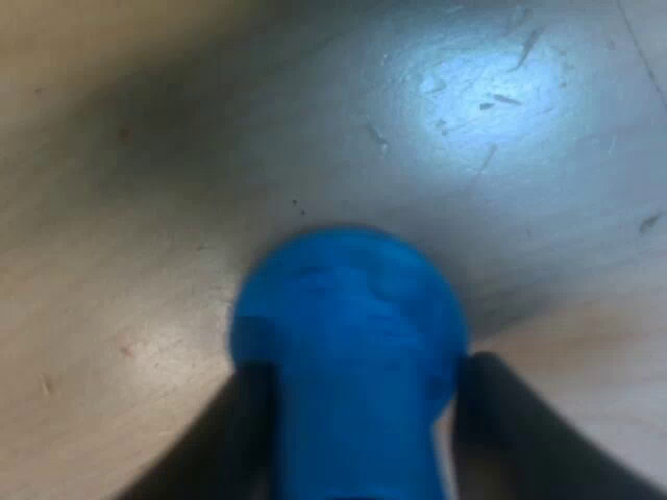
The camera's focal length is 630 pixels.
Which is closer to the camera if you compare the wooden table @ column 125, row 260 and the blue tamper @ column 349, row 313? the blue tamper
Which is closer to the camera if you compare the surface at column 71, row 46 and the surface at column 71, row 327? the surface at column 71, row 46
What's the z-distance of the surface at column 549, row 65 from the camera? roughly 0.121 m
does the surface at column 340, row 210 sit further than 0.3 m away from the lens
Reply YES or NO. NO
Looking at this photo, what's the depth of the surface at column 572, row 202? roughly 0.130 m
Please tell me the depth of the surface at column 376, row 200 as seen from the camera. roughly 0.129 m
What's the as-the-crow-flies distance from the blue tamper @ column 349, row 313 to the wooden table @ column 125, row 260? roughly 0.053 m
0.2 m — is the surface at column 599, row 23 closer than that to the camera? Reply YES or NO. YES
